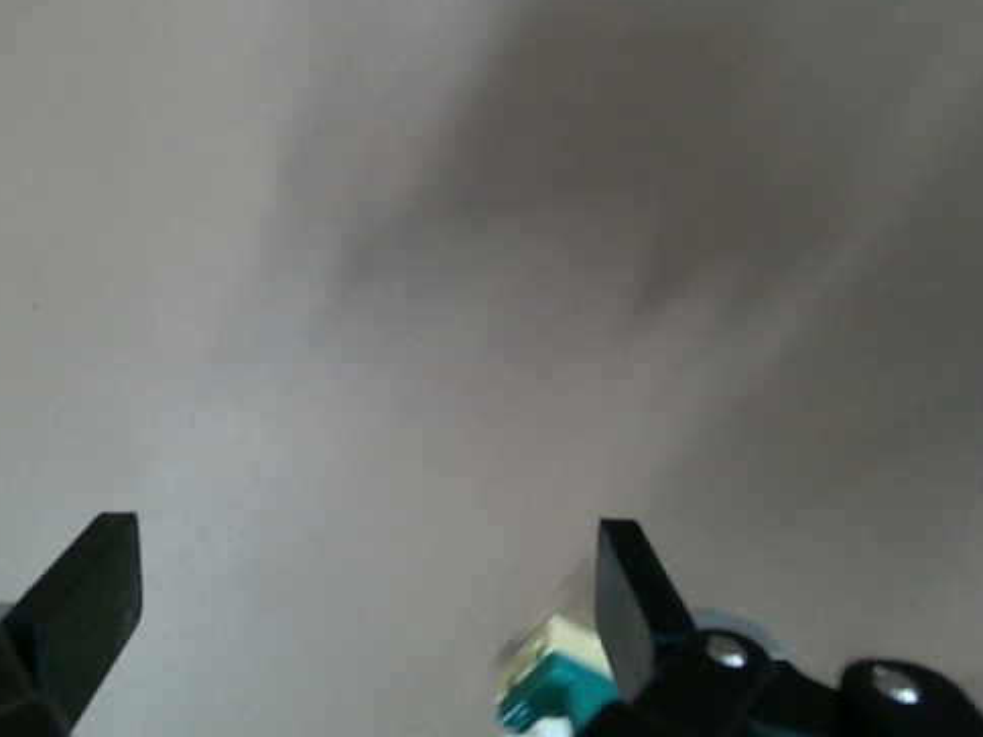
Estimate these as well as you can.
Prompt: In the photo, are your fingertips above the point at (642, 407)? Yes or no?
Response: no

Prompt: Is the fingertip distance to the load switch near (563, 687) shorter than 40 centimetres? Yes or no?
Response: yes

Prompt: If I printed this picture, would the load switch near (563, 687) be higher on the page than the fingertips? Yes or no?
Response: no

